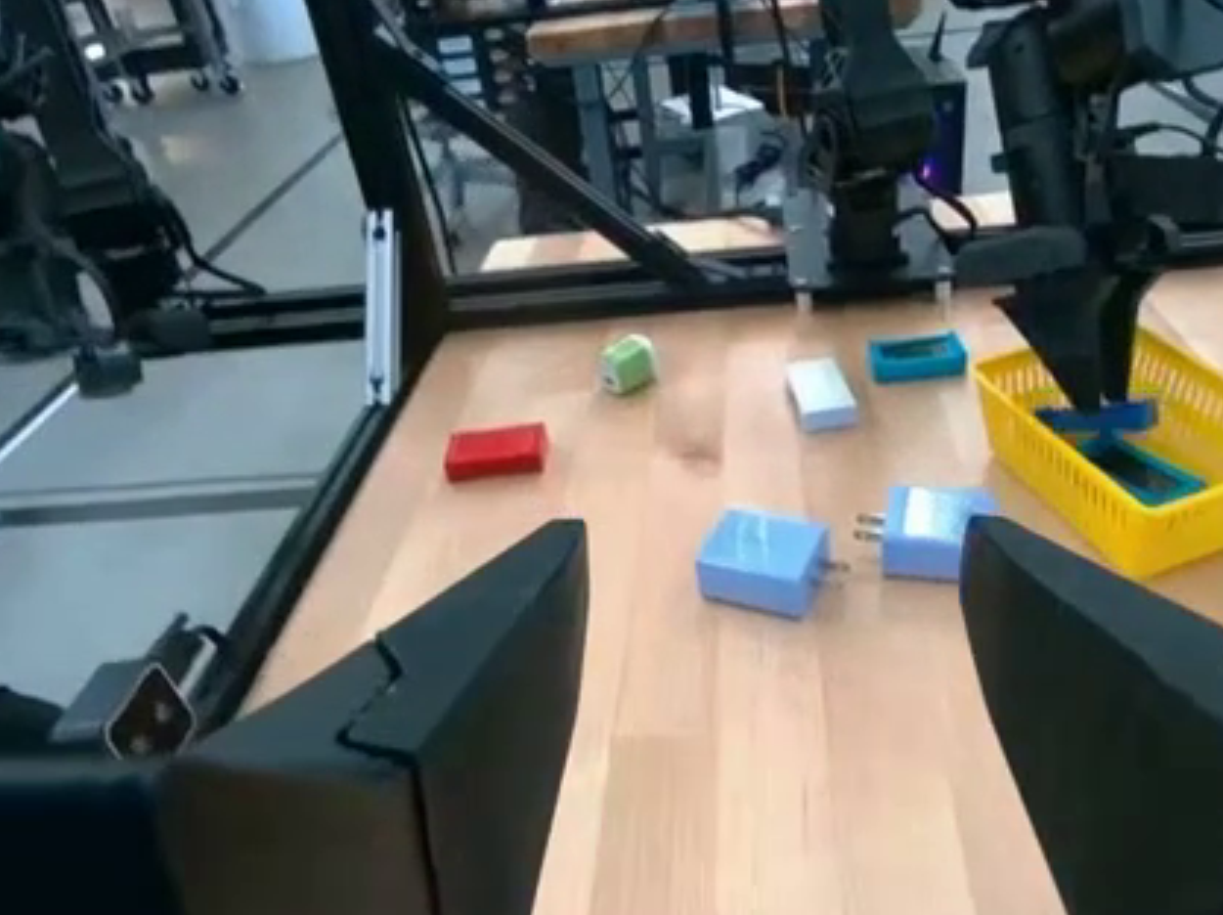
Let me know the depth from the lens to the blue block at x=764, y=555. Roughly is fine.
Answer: roughly 47 cm
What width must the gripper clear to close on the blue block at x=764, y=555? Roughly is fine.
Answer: roughly 6 cm
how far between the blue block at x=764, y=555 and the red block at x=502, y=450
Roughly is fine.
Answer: roughly 21 cm
